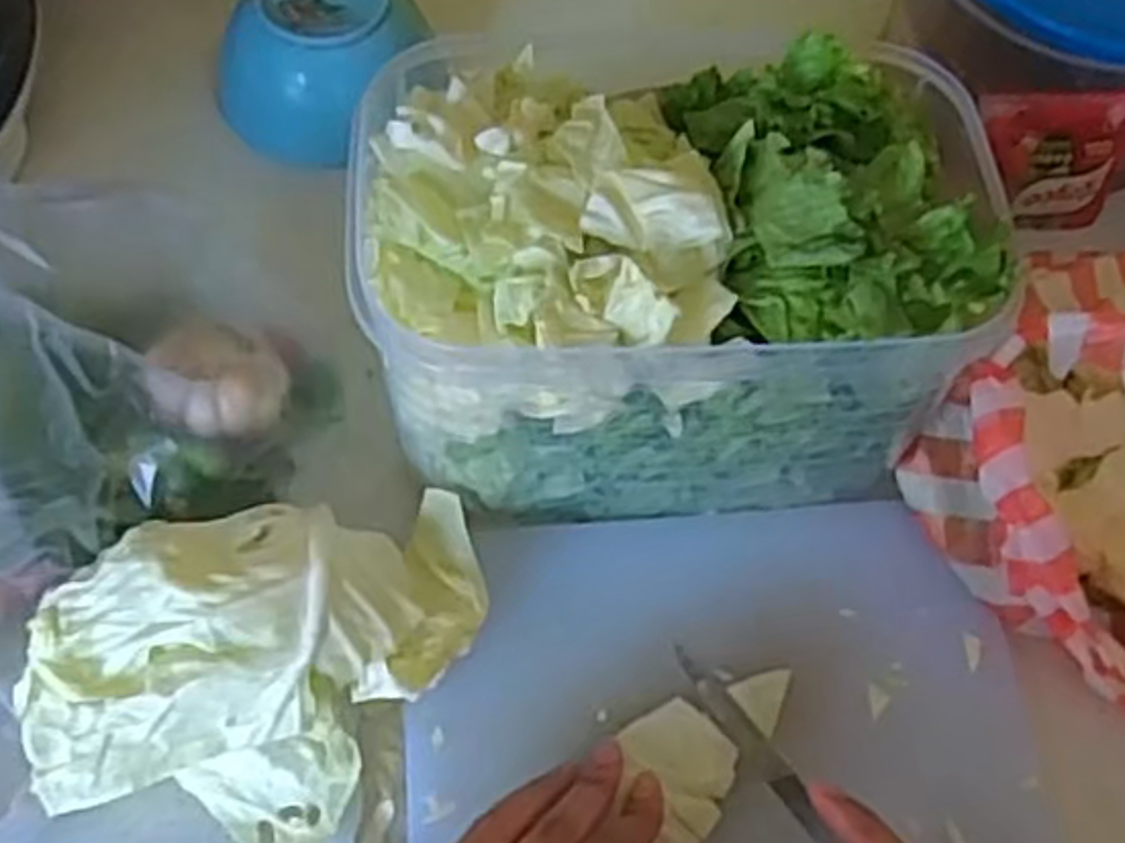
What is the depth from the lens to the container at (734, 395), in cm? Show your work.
Edges: (348, 305), (1017, 305)
Physical size across the line of sight ≈ 23.5 cm
Size in pixels = 1017 − 348 = 669 px
Focal length ≈ 1260 px
Distance from the camera = focal length × physical size / size in pixels = 1260 × 23.5 / 669 = 44.3 cm
